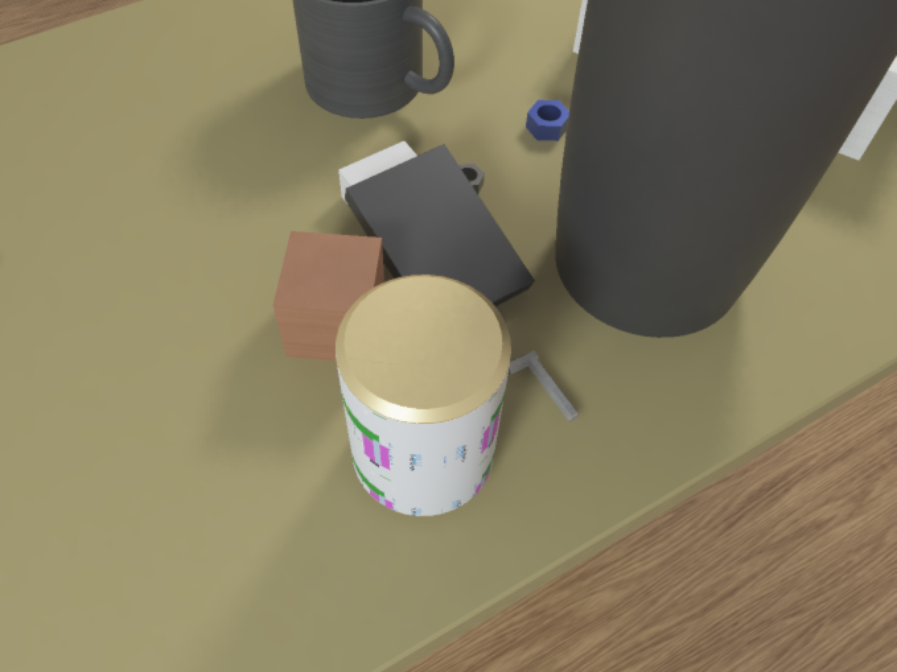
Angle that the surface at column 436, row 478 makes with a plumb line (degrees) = 0
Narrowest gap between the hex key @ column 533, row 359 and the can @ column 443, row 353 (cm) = 3.0
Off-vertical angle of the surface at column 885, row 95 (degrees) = 0
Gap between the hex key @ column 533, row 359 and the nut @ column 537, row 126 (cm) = 17.4
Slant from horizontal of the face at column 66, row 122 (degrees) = 0
